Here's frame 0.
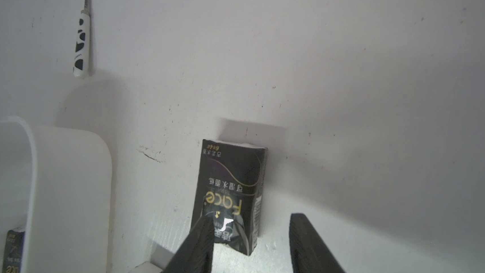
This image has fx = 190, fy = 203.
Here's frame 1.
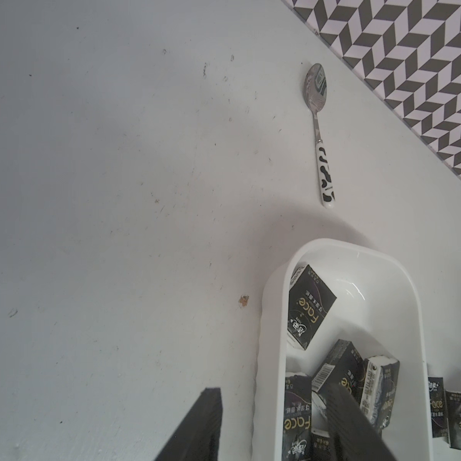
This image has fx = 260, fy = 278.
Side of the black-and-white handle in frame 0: left.
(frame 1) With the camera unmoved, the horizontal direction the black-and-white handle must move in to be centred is left.
